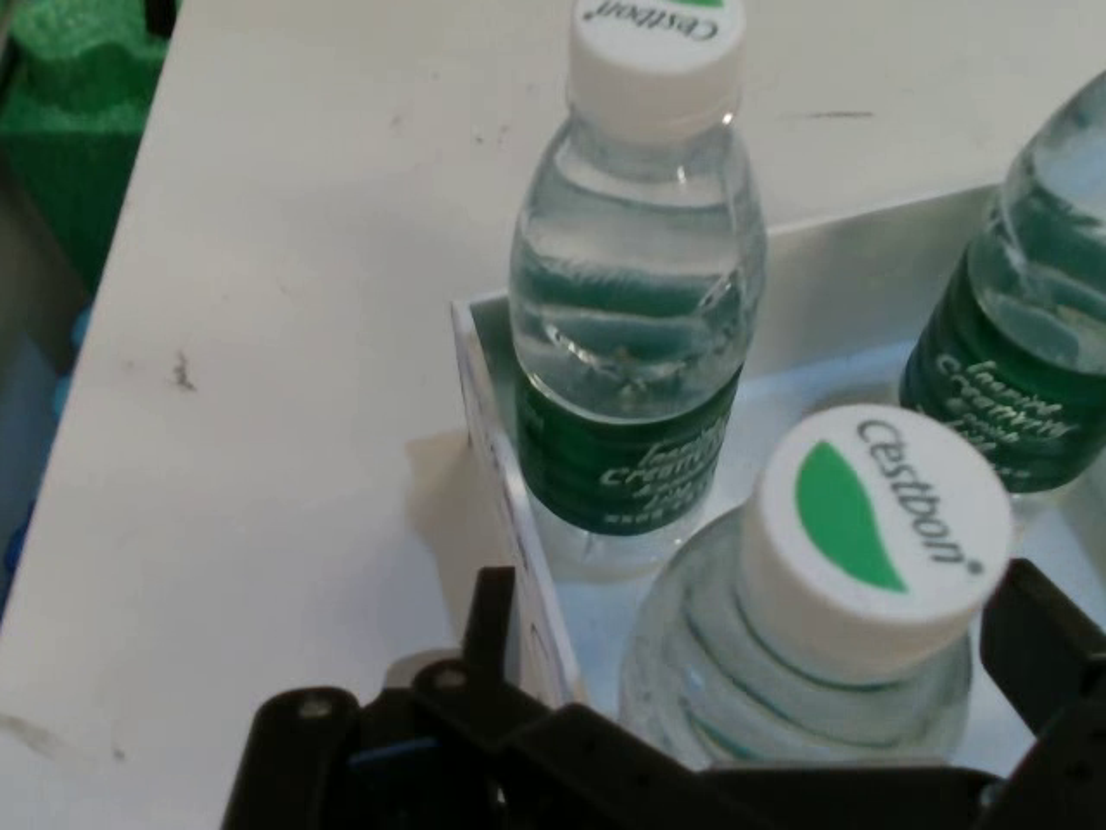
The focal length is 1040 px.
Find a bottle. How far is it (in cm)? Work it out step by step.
Position in the image: (640, 237)
Opposite edges: (510, 287), (761, 287)
Size in the image = 761 - 510 = 251 px
Real size: about 5.8 cm
Distance from the camera = focal length * real size / size in the image = 1040 * 5.8 / 251 = 24.0 cm
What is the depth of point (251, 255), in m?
0.423
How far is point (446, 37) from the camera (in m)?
0.504
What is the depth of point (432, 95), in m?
0.479
